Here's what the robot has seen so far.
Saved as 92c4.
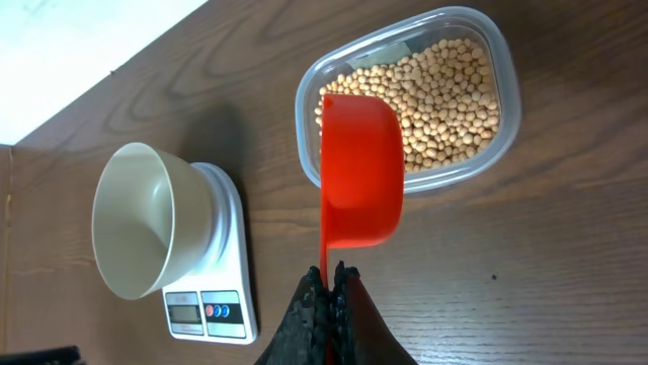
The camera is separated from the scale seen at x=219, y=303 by 38.7 cm.
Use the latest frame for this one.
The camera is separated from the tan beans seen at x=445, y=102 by 23.5 cm.
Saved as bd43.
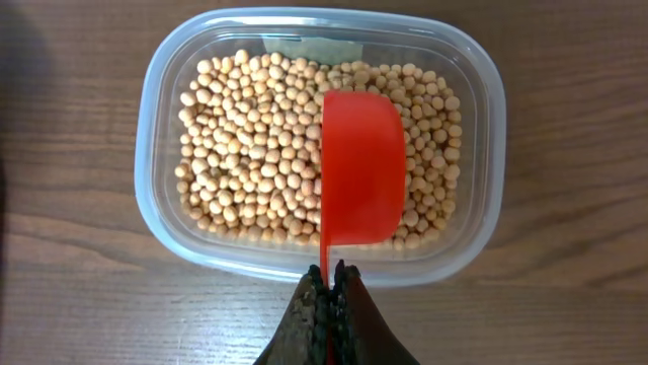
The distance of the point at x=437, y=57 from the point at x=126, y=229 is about 21.4 cm.
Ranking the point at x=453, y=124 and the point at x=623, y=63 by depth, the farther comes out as the point at x=623, y=63.
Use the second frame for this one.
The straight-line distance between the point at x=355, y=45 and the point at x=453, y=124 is 6.1 cm.
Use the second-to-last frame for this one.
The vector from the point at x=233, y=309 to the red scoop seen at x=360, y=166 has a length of 33.6 cm.
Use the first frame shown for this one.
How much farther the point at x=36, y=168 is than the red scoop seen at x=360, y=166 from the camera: 69.0 cm.
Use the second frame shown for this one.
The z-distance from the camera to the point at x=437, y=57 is 15.2 cm.
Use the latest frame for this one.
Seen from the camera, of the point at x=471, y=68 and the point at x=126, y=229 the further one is the point at x=126, y=229.
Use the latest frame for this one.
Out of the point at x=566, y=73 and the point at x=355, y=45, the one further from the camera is the point at x=566, y=73.
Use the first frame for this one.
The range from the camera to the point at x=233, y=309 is 37.5 cm.
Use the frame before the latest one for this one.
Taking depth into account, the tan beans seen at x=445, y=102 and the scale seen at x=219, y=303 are 32.8 cm apart.
